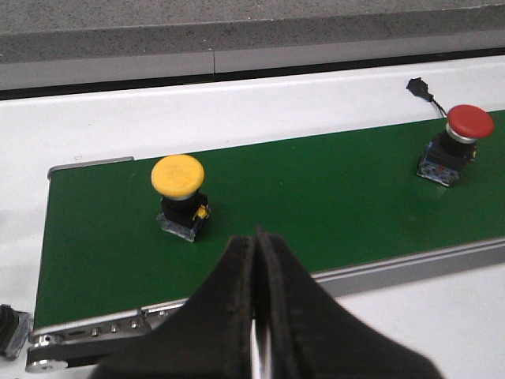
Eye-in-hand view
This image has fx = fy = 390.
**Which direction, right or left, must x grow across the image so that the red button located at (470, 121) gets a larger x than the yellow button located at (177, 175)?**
right

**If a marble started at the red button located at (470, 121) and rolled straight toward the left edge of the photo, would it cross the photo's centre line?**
yes

